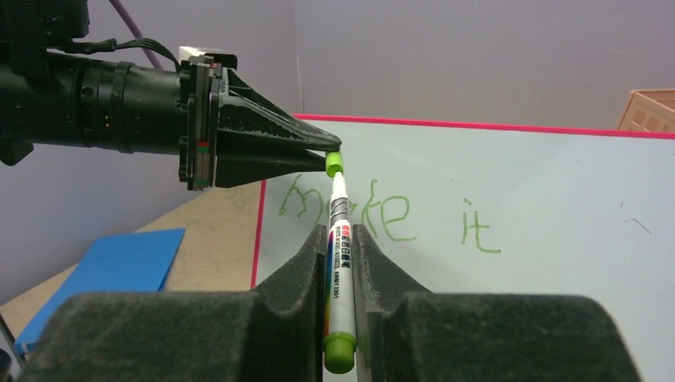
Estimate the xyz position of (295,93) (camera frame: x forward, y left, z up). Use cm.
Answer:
(90.8, 12.7, 27.2)

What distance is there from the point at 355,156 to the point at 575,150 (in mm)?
216

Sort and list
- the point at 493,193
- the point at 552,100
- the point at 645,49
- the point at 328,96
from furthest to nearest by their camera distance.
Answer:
1. the point at 328,96
2. the point at 552,100
3. the point at 645,49
4. the point at 493,193

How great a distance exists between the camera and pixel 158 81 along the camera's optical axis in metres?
0.22

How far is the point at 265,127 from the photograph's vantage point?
0.709ft

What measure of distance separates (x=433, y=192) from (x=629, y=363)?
0.33 metres

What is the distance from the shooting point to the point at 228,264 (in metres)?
0.57

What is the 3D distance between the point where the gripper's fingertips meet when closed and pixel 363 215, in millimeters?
220

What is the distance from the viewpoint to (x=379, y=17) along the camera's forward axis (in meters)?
0.70

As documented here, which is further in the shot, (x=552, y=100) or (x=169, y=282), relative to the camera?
(x=552, y=100)

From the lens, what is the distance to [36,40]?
0.19 metres

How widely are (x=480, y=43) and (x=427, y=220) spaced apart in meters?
0.42

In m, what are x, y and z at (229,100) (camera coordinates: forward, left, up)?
(0.203, 0.067, 0.057)

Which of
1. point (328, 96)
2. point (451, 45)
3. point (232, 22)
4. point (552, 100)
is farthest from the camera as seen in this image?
point (328, 96)

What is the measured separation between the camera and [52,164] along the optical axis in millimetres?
533

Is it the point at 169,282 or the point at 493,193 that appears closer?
the point at 493,193

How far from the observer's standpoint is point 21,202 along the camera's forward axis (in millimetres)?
519

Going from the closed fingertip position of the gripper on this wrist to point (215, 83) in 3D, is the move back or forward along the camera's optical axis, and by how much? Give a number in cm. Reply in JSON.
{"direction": "forward", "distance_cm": 6.2}

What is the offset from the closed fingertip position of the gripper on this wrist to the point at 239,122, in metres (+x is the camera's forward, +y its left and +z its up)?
(0.060, 0.062, 0.061)

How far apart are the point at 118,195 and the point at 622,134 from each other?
29.26 inches

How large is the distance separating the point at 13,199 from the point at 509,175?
2.223ft

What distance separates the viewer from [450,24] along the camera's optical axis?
626mm

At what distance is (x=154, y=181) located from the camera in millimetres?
673

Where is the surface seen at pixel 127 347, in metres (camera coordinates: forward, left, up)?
(0.031, 0.020, -0.014)

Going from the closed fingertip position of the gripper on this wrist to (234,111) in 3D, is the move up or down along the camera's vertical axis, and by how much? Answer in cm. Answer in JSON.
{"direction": "up", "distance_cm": 6.6}

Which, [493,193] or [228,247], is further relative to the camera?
[228,247]

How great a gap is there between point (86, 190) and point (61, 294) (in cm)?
17.1
